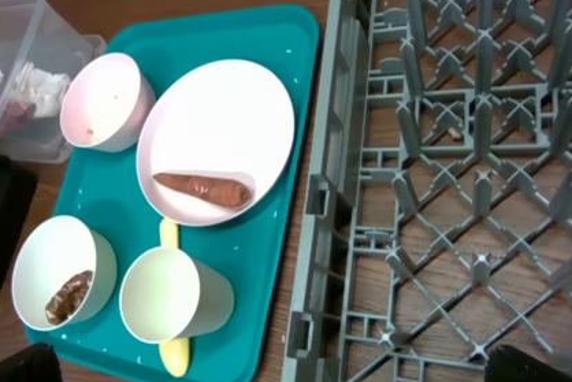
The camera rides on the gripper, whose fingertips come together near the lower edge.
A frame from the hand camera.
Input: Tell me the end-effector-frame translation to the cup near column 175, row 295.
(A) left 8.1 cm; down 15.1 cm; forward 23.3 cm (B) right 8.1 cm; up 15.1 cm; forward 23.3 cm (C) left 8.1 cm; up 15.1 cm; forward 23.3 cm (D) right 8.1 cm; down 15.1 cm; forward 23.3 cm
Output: A
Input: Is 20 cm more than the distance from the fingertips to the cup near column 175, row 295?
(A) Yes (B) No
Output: B
